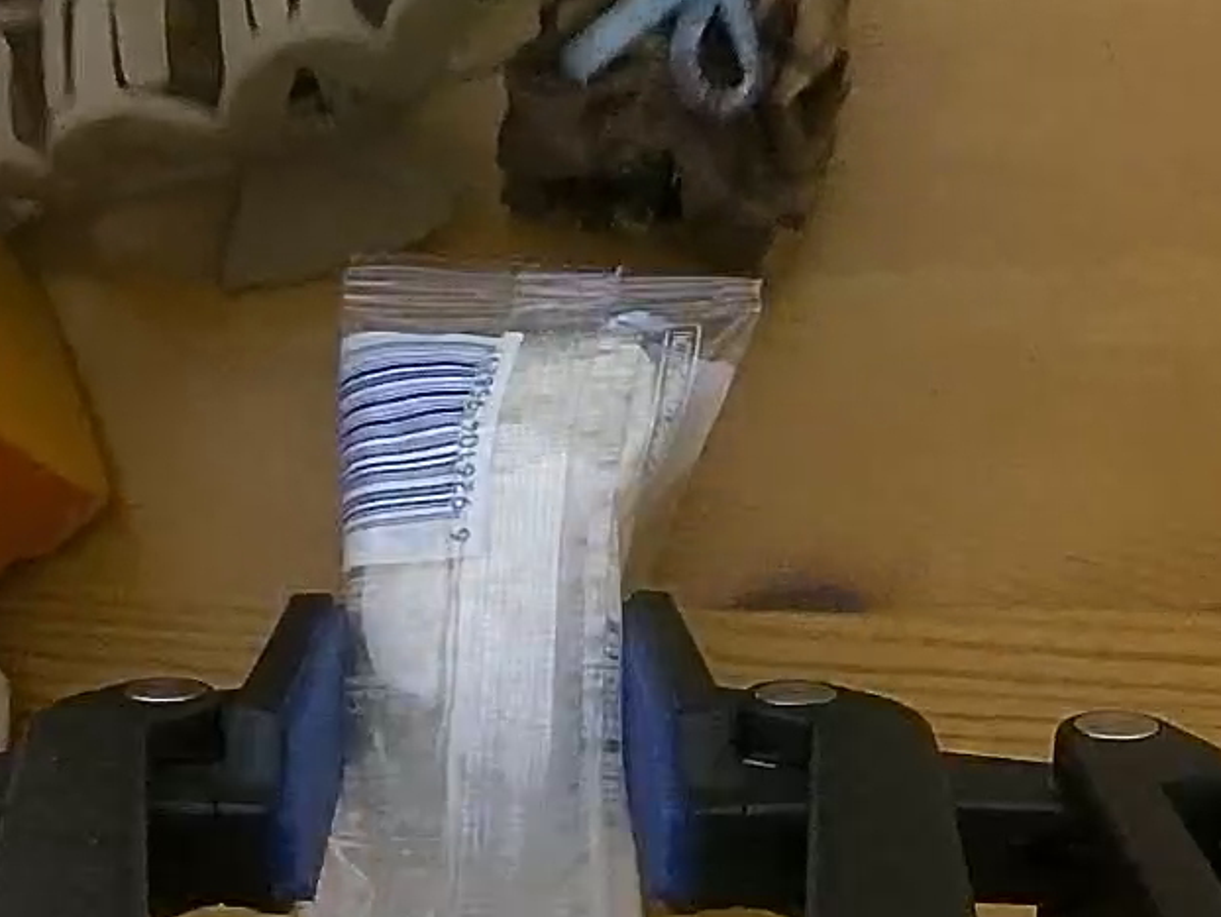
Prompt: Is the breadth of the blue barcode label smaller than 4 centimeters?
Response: yes

